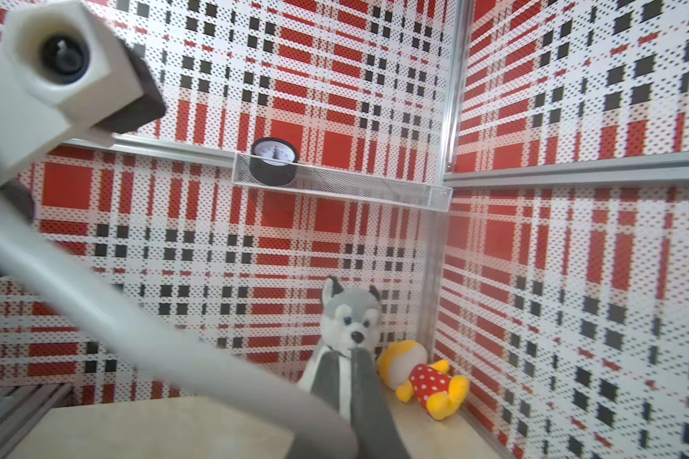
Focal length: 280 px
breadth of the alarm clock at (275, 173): 7.8 centimeters.
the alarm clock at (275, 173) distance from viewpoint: 49.5 centimeters.
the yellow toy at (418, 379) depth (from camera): 56.6 centimeters.
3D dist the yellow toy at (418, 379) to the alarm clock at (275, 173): 47.7 centimeters.
